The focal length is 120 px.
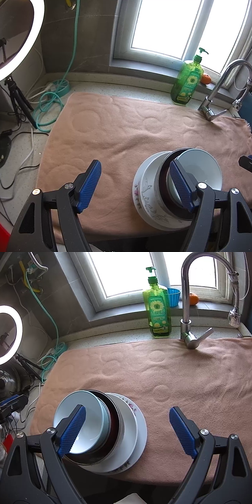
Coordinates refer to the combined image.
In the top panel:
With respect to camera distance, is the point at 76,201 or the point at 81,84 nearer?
the point at 76,201

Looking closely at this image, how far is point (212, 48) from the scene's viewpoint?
0.495 m

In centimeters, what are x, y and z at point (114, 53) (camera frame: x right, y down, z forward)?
(-6.4, -37.6, 55.0)

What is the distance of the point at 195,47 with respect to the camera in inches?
18.72

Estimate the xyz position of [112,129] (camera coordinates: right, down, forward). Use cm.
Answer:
(-3.8, 0.8, 35.3)

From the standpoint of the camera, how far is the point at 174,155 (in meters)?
0.203

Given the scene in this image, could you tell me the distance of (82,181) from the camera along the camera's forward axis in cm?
8.2

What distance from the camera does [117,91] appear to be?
20.72 inches

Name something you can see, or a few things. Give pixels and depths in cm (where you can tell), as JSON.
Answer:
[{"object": "pink towel", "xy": [128, 127], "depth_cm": 36.4}, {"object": "white bowl", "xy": [149, 176], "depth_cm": 24.4}, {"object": "green soap bottle", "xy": [187, 81], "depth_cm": 43.0}, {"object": "ring light", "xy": [9, 37]}, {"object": "faucet", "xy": [220, 83], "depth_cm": 34.5}, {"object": "light blue bowl", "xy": [201, 166], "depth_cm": 19.2}]

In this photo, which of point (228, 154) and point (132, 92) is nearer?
point (228, 154)

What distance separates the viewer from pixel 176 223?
0.175 m

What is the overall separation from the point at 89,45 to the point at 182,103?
49.2cm

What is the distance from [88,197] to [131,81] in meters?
0.538

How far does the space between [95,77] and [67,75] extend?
151mm

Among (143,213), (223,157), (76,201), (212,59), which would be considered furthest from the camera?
(212,59)

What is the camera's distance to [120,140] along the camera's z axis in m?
0.330

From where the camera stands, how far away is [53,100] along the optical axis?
0.438 m

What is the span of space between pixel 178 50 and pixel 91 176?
27.87 inches
